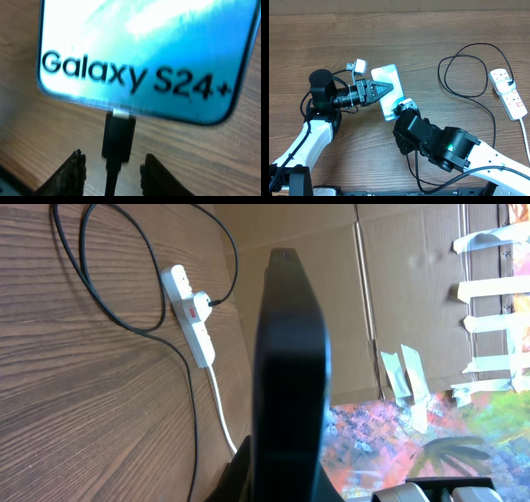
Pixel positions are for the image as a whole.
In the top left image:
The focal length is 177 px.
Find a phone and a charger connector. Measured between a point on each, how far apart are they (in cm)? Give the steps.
Phone: at (145, 37), depth ≈ 5.8 cm
Charger connector: at (118, 133), depth ≈ 7.3 cm
Difference in the image plane ≈ 3.6 cm
Depth difference = 7.3 - 5.8 = 1.5 cm
Total distance = √(difference in the image plane² + depth difference²) = √(3.6² + 1.5²) = 3.9 cm
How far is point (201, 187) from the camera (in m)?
0.235
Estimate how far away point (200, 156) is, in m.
0.240
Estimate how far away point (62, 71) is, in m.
0.066
